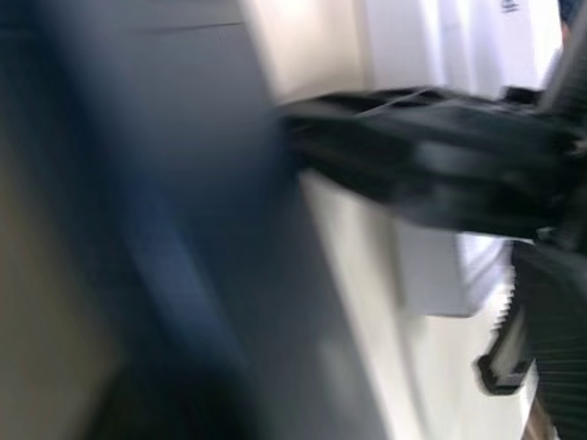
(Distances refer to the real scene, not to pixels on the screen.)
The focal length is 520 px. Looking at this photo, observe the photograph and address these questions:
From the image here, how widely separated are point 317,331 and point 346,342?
19 mm

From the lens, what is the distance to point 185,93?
98mm

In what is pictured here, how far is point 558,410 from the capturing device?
75 mm

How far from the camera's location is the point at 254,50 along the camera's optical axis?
11.8cm

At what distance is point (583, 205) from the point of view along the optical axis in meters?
0.113

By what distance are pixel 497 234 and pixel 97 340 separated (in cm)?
8.8

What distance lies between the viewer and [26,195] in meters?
0.079

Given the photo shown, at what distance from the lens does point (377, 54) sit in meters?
0.160

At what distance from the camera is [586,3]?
0.120 meters

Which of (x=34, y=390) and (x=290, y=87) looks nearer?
(x=34, y=390)

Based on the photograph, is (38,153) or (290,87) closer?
(38,153)

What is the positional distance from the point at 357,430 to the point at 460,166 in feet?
0.306

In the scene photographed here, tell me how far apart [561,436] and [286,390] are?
0.217ft

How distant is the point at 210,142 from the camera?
4.01 inches

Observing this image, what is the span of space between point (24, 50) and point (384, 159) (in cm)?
6.7

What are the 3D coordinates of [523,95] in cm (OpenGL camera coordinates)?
(6.4, 3.5, -13.8)

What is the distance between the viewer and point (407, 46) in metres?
0.158

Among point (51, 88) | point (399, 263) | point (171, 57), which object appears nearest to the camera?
point (51, 88)

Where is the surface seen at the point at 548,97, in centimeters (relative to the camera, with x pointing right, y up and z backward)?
(6.7, 3.2, -12.9)

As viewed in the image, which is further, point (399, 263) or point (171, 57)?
point (399, 263)

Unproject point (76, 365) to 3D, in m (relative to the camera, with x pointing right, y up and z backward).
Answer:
(-0.033, -0.022, -0.082)

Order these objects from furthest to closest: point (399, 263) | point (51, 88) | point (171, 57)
point (399, 263) → point (171, 57) → point (51, 88)

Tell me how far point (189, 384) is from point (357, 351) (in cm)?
8.5
